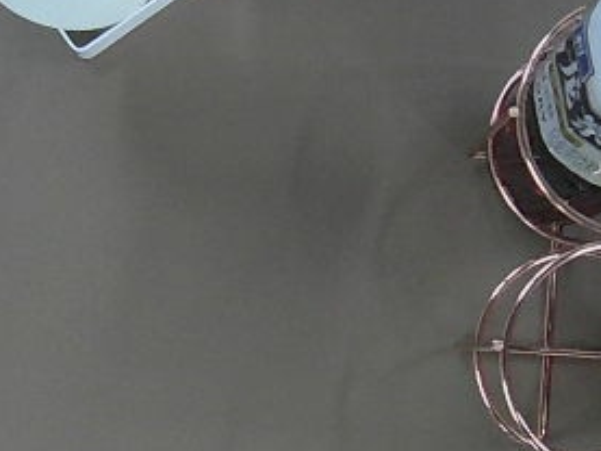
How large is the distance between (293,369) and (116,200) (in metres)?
0.115

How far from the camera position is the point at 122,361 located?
0.467m

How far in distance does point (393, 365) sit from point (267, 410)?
0.203ft

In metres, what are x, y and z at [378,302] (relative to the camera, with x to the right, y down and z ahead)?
(0.036, 0.036, 0.467)

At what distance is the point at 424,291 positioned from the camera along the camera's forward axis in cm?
46.7

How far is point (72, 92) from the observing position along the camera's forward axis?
1.573 ft

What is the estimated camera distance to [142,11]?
47.8 centimetres

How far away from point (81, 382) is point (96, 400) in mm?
11

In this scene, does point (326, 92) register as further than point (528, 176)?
Yes

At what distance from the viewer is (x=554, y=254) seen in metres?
0.460

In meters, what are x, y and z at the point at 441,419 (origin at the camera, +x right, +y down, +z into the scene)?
(0.065, 0.090, 0.461)

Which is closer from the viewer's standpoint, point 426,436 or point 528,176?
point 528,176

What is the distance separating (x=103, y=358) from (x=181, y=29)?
159 millimetres

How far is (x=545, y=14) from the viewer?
0.478 meters

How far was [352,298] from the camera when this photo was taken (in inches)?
18.40

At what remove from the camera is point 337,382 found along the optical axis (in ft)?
1.521

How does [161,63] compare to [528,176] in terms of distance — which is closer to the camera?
[528,176]

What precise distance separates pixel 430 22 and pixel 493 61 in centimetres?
3.5

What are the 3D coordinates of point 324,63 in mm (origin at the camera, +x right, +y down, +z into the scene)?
(11, -75, 478)

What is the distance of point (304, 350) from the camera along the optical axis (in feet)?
1.527

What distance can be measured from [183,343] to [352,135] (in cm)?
12.5
